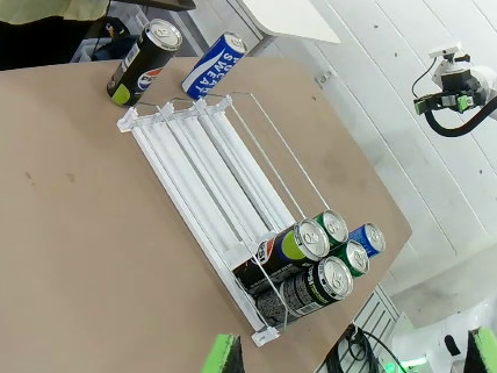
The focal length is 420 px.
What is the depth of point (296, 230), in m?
0.506
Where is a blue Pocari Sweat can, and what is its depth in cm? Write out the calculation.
Position in the image: (368, 234)
Endpoints: (357, 227), (381, 251)
Apparent span = sqrt((381 - 357)^2 + (251 - 227)^2) = 34 px
True span: about 5.2 cm
Distance from the camera = focal length * true span / apparent span = 420 * 5.2 / 34 = 64.2 cm
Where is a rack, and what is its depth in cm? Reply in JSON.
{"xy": [221, 192], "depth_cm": 64.7}
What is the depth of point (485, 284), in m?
1.960
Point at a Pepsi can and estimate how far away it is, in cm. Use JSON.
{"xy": [159, 41], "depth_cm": 51.2}
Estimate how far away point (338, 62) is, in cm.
211.6
